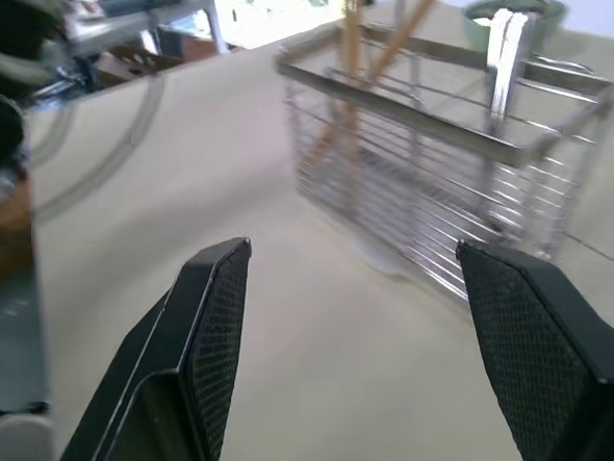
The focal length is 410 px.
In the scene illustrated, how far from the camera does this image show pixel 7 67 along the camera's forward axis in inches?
10.44

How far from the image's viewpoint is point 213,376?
0.224ft

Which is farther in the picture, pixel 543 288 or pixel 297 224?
pixel 297 224

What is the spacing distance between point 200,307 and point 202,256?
18 mm

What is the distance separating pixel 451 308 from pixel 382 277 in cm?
5.4

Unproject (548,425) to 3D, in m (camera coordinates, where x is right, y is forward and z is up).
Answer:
(0.038, 0.065, -0.030)

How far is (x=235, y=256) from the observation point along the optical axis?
0.291 ft

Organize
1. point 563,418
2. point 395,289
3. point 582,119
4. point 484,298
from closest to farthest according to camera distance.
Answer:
point 563,418 < point 484,298 < point 582,119 < point 395,289

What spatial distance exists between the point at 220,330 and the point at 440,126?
18.0cm

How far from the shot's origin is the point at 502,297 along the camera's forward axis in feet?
0.262

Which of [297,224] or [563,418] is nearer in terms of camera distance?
[563,418]

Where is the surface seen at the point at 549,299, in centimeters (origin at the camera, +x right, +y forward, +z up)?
(4.0, 6.8, -1.1)

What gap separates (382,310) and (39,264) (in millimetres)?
319

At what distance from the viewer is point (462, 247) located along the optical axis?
0.334 ft

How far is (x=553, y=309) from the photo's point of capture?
6.6 centimetres

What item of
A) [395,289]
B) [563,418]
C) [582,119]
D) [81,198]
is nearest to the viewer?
[563,418]

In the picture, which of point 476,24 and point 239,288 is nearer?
point 239,288

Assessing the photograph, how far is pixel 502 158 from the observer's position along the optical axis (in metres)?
0.196

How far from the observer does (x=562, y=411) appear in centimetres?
6.2

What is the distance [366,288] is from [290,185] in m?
0.150

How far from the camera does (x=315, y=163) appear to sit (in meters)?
0.377

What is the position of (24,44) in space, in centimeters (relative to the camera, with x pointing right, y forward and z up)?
(-19.3, 26.9, 12.7)

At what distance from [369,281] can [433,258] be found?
49 millimetres
